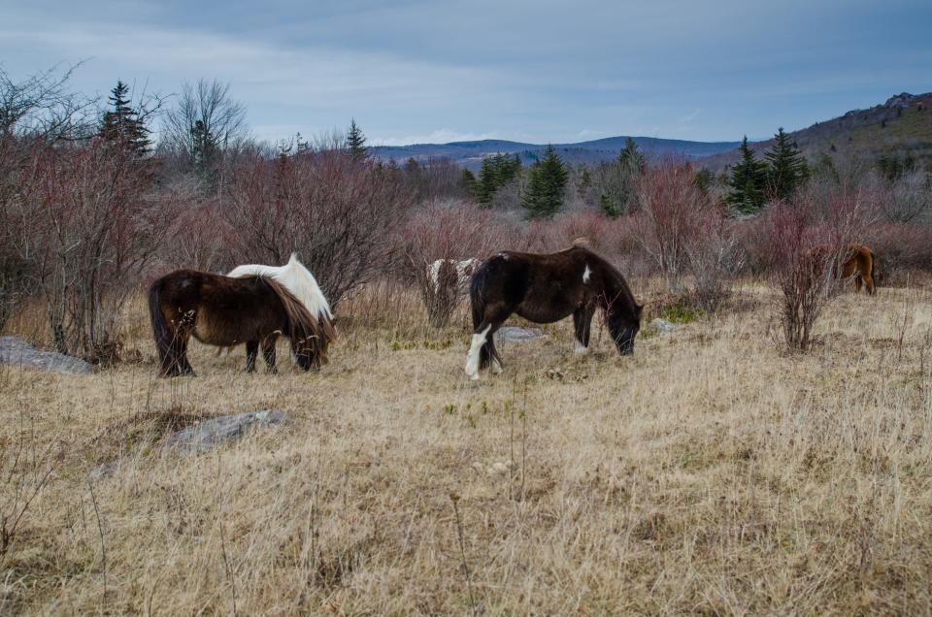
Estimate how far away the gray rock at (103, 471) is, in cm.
375.6
